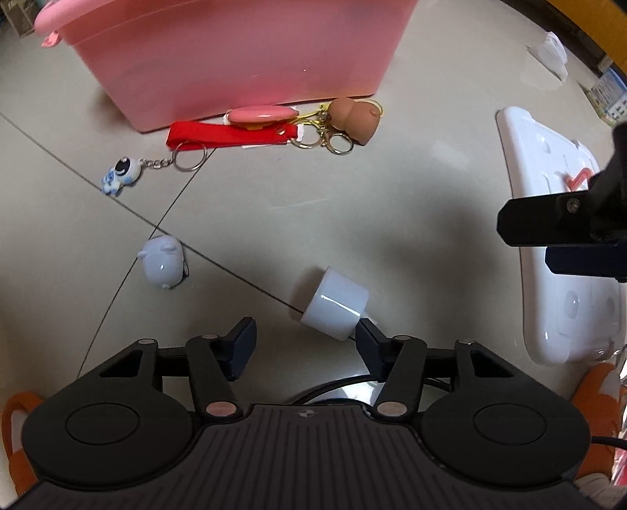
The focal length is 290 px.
Query: depth from camera for the spot at (176,203)
Report lengths in cm. A rough figure will do.
Result: 20 cm
Query: How far into the scene is the spot at (356,30), counting from the camera (cm)? A rough figure will do.
Result: 16 cm
Query: Please give distance of the spot at (197,217) from the spot at (305,208). Report lengths in cm. A rough figure will do.
Result: 8 cm
